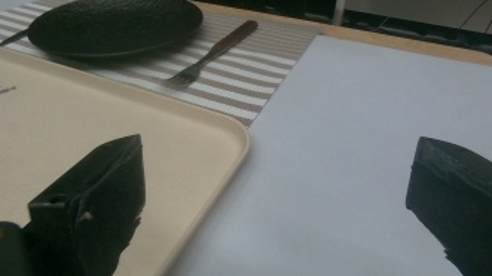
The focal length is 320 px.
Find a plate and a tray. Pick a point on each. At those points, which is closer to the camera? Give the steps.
Plate: at (119, 24), depth ≈ 43.2 cm
Tray: at (24, 112), depth ≈ 28.5 cm
Compare the depths: 28.5 < 43.2
Answer: tray
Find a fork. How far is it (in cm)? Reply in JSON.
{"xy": [185, 77], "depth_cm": 33.6}
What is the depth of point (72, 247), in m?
0.062
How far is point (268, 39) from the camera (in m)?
0.419
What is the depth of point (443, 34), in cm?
189.4
